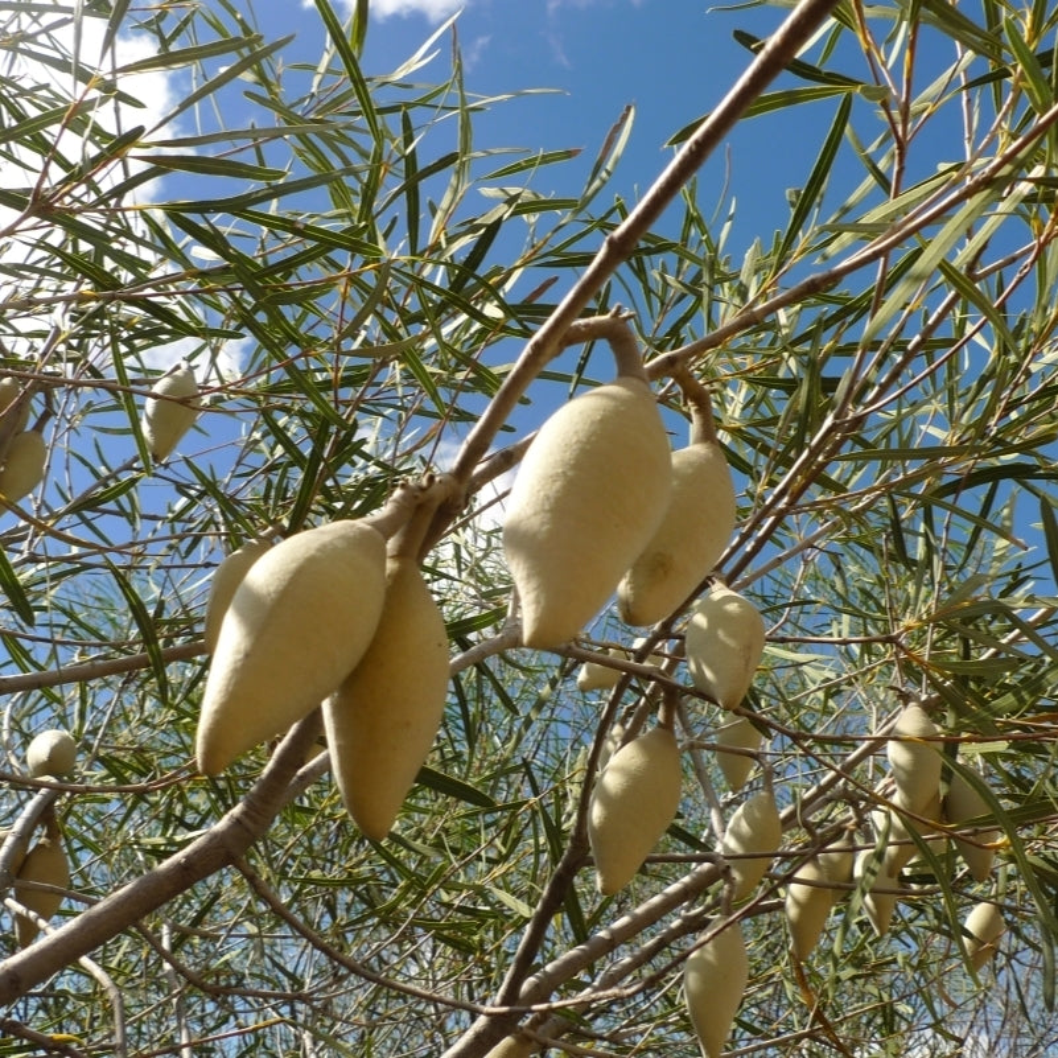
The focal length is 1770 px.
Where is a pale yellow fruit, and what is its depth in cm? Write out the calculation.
Pixel: (390, 704)
Endpoints: (363, 831), (416, 564)
Span in pixels = sqrt((416 - 363)^2 + (831 - 564)^2) = 272 px
Real span ≈ 7.0 cm
Distance = focal length * real span / span in pixels = 1770 * 7.0 / 272 = 45.6 cm
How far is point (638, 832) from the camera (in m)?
0.61
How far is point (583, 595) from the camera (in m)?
0.43
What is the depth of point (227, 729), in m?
0.43
